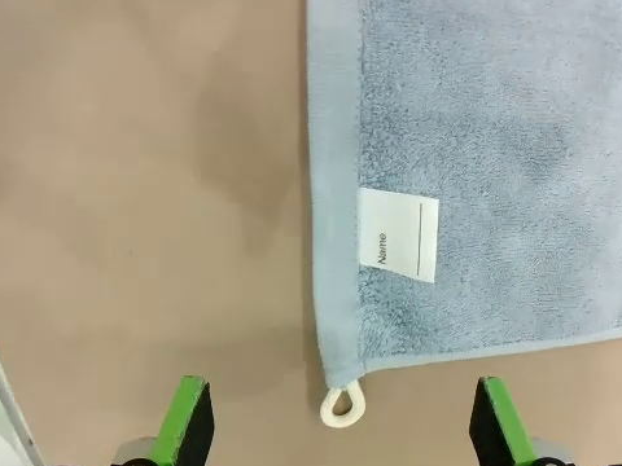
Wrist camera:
- Estimate the camera's range to the spot at pixel x=38, y=27. Give it in centimetres.
- About 14.4 cm
- Tell me how far into the scene the spot at pixel x=524, y=21 sits, measured from the camera. Give it in centimetres.
- About 15.6 cm
- What's the distance between the spot at pixel x=588, y=321 and the spot at pixel x=524, y=21 (centimetres)?
- About 15.0 cm
- Taking depth into account, what's the distance between the spot at pixel x=38, y=27 and the spot at pixel x=279, y=361 (centimetres)?
- About 17.1 cm
- Roughly how far is the spot at pixel x=123, y=99 from the spot at pixel x=425, y=346 in the actual scene (centimetres)?
- About 16.2 cm
- How far does the spot at pixel x=279, y=361 lie from the point of view of this shot (centimetres)?
- About 20.0 cm
